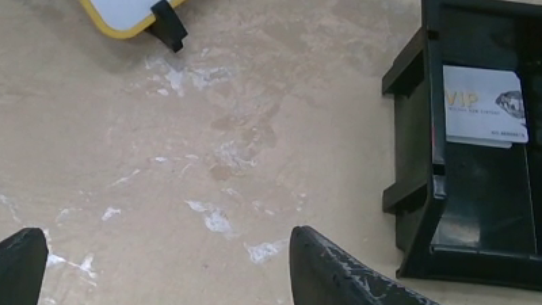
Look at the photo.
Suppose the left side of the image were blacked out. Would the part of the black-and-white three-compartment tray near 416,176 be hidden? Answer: no
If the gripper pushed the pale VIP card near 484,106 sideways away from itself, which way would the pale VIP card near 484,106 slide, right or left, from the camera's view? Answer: right
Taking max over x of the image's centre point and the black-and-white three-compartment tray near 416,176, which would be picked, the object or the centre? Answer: the object
